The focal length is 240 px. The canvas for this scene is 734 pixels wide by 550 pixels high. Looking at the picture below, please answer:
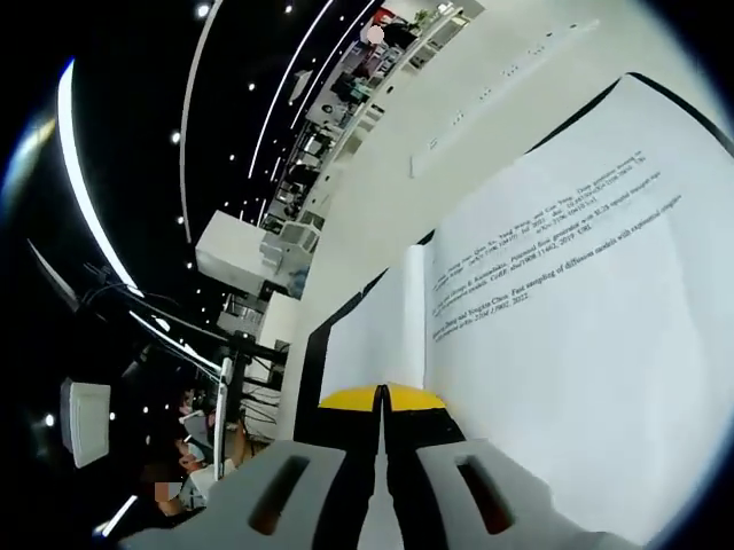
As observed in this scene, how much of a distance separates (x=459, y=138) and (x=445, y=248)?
136mm

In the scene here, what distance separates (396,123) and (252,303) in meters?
4.94

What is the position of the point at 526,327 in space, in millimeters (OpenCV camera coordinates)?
(54, 17, 75)

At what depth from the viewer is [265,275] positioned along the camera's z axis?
3901mm

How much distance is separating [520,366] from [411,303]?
0.266ft

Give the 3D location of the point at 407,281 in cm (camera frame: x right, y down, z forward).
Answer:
(2.0, 0.1, 15.6)

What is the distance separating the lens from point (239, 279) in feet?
13.28

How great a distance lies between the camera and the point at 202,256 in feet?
11.95

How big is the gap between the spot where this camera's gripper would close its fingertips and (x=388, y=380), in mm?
15

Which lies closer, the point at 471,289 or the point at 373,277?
the point at 471,289

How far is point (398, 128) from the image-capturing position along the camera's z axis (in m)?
0.42

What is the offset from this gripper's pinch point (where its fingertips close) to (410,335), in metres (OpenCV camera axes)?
(0.015, -0.030, 0.010)

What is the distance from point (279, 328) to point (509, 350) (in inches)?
78.07

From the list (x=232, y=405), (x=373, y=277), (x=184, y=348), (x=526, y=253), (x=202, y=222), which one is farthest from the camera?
(x=202, y=222)

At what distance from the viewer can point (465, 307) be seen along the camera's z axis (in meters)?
0.10

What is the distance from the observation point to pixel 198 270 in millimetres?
4058

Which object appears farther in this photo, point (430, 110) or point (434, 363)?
point (430, 110)

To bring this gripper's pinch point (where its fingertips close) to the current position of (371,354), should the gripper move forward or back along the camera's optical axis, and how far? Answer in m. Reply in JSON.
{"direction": "forward", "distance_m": 0.052}

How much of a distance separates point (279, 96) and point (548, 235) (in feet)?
18.91

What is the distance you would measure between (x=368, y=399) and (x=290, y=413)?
34.0 cm

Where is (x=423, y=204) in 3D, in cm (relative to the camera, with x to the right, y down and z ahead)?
(4.2, -6.8, 20.7)

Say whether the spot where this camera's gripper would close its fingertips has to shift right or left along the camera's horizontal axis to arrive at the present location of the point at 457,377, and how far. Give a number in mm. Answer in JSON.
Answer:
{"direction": "right", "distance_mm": 30}

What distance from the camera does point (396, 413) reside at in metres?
0.08

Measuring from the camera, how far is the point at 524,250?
8.7 cm

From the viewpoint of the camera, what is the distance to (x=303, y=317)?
49.0cm

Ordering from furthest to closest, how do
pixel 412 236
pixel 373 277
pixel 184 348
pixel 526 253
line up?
1. pixel 184 348
2. pixel 373 277
3. pixel 412 236
4. pixel 526 253
